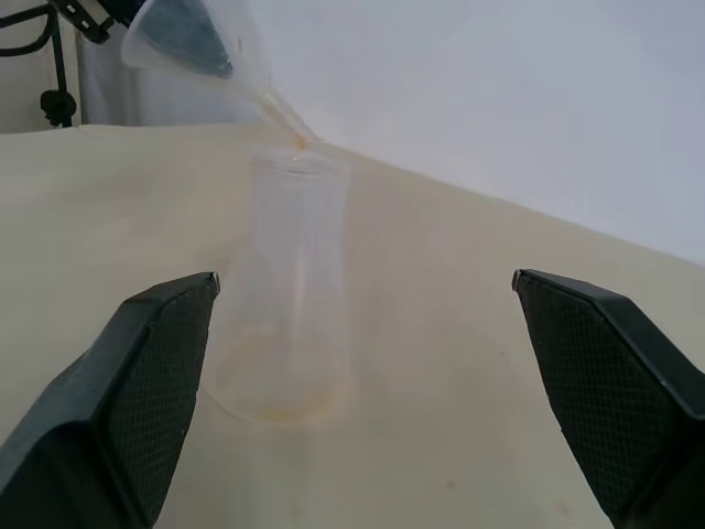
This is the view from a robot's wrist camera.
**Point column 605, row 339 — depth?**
68 millimetres

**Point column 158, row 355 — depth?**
69 millimetres

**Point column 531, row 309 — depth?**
94 millimetres

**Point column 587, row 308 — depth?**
73 millimetres

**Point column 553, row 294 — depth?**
84 millimetres

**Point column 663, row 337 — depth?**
66 millimetres

